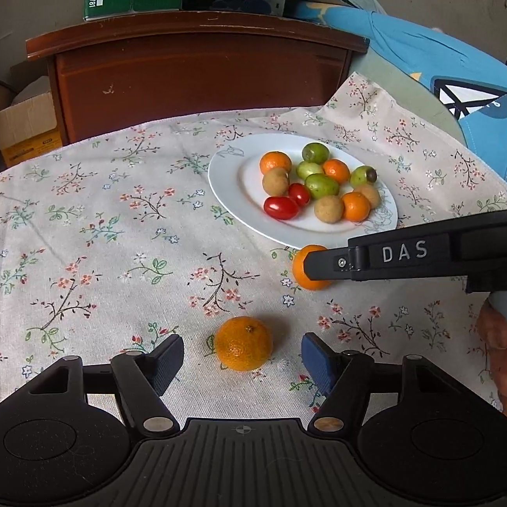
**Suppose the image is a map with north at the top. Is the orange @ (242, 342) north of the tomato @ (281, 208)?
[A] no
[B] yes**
[A] no

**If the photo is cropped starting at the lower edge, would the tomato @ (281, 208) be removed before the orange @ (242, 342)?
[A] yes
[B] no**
[B] no

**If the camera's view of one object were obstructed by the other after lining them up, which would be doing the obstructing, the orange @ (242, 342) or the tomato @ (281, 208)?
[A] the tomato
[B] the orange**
[B] the orange

